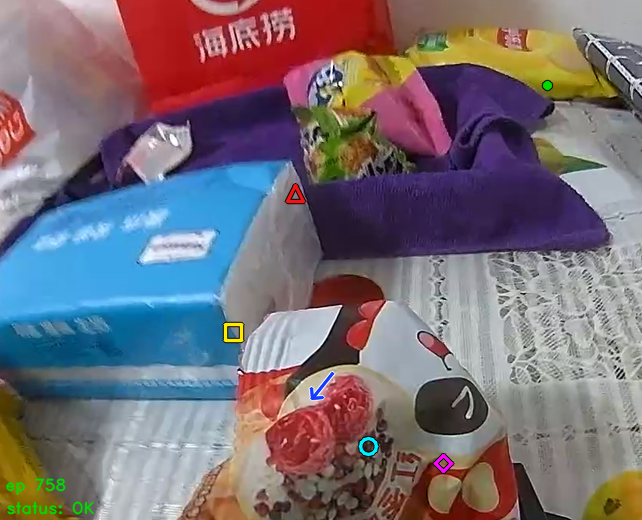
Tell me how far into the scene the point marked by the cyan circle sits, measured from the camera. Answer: 6.6 centimeters.
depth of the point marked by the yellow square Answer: 14.0 centimeters.
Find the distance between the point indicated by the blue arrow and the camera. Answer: 6.8 centimeters.
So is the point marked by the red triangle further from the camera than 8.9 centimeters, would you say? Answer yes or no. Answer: Yes.
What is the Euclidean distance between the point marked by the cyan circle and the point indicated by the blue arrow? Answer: 1.1 centimeters.
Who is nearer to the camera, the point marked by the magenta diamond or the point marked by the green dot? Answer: The point marked by the magenta diamond.
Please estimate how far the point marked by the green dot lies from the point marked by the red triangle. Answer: 26.8 centimeters.
